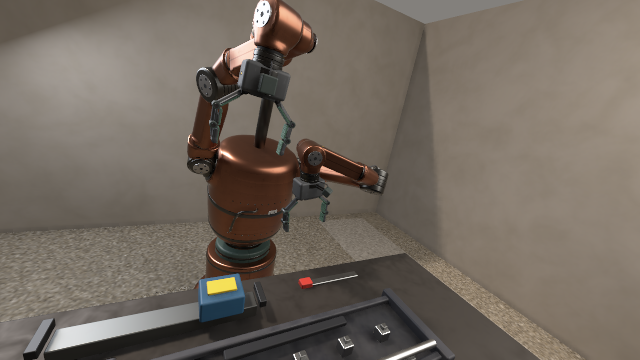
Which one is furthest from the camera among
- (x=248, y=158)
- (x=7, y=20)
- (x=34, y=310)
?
(x=7, y=20)

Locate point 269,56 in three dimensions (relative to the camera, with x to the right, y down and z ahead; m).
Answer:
(-0.099, -0.243, 0.487)

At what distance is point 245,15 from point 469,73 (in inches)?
83.46

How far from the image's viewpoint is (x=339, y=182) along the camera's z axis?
1.099m

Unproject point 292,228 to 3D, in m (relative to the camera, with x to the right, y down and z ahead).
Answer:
(-0.296, 0.522, 2.665)

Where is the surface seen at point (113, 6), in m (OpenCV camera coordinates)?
(-1.416, -1.190, 1.696)

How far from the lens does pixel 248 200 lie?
104.9 cm

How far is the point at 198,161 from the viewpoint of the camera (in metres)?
0.967

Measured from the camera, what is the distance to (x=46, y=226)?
1.934m

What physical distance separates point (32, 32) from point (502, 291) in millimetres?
3918

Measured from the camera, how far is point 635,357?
1487mm

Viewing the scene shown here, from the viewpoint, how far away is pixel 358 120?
2894mm

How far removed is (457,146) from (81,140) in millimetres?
3234

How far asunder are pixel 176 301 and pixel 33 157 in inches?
83.53

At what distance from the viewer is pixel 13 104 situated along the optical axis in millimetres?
1642

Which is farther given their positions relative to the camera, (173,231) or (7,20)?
(173,231)

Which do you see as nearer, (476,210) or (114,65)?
(114,65)

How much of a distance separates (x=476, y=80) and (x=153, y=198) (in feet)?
10.377

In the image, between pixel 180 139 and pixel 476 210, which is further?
pixel 476 210

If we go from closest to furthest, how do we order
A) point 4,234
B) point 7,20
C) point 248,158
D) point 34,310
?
point 248,158, point 34,310, point 7,20, point 4,234

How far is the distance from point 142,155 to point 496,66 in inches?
123.76

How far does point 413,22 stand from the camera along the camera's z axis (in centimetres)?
278.4

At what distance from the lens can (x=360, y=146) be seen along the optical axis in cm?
303.4
